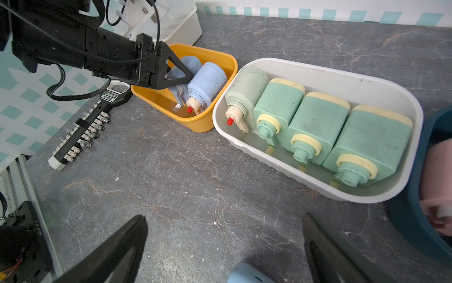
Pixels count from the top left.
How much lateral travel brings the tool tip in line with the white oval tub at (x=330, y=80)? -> Best guess: 168 mm right.
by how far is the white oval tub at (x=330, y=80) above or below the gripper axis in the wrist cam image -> Go 52 mm up.
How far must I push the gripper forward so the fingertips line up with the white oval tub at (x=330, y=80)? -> 199 mm or so.
